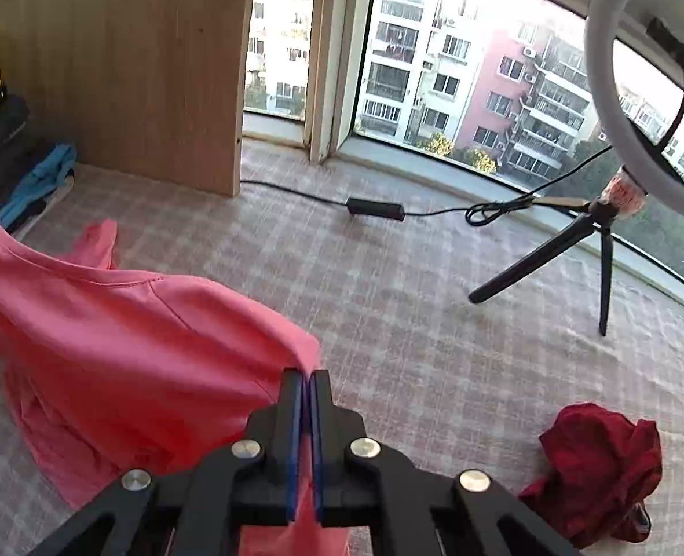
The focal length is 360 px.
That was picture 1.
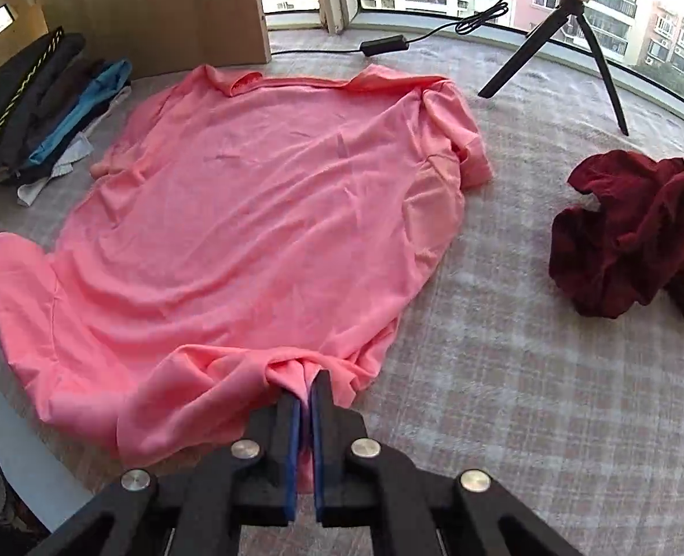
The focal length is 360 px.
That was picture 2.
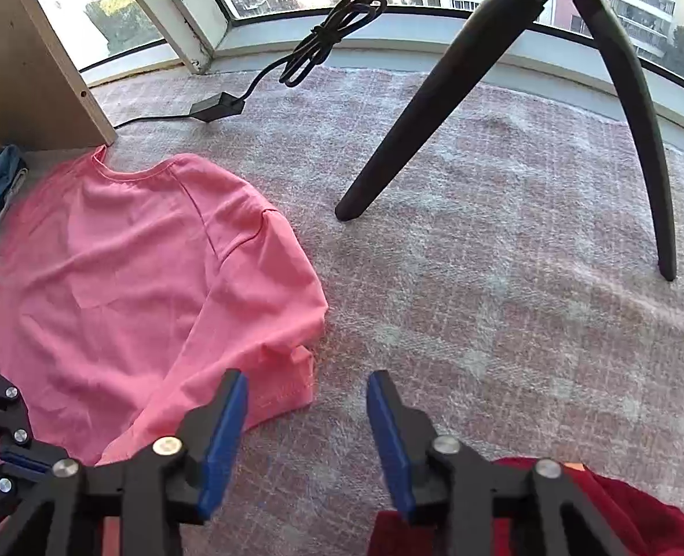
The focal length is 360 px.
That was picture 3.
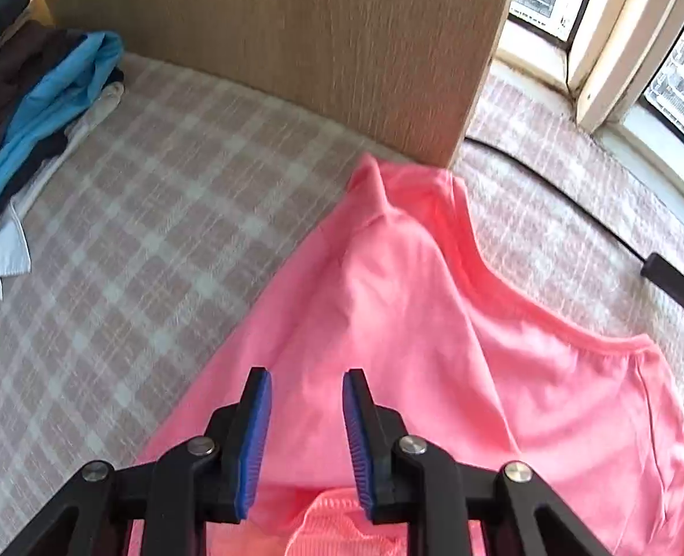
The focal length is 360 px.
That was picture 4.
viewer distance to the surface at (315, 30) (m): 0.176
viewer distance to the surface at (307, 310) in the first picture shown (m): 0.333
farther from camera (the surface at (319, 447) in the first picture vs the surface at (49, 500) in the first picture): surface at (49, 500) in the first picture
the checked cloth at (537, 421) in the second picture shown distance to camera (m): 0.139
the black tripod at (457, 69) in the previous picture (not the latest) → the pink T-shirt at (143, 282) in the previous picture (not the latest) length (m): 0.227
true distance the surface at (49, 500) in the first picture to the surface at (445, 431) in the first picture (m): 0.353
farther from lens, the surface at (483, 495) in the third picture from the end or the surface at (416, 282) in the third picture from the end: surface at (416, 282) in the third picture from the end
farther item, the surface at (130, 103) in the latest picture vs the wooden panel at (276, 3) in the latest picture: surface at (130, 103) in the latest picture
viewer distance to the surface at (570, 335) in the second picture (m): 0.153
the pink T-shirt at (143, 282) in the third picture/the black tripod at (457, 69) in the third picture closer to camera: black tripod
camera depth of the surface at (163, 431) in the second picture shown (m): 0.106
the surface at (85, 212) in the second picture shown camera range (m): 0.178
